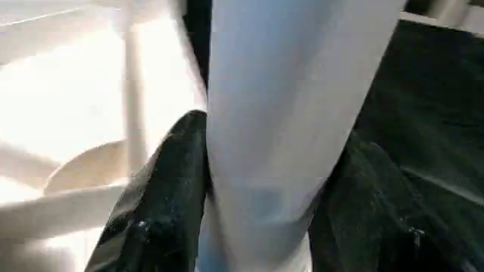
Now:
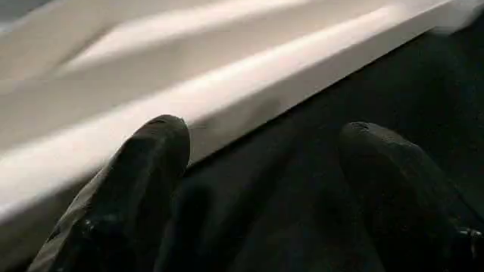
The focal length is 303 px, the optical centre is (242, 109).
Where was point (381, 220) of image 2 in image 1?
on the gripper
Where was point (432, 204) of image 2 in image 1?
on the gripper
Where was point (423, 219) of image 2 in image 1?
on the gripper
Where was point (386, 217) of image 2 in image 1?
on the gripper
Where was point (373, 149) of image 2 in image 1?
on the gripper
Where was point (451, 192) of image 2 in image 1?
on the gripper
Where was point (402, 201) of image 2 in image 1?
on the gripper
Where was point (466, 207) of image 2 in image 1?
on the gripper
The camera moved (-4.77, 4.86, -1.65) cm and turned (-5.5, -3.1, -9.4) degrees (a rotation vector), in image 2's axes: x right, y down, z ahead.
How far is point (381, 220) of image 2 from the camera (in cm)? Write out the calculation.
Match in image 1: it moves with the camera, so can't triangulate
Depth by eye ~ 7.5 cm
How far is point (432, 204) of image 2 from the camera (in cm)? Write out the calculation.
Match in image 1: it moves with the camera, so can't triangulate
Depth by eye ~ 6.2 cm
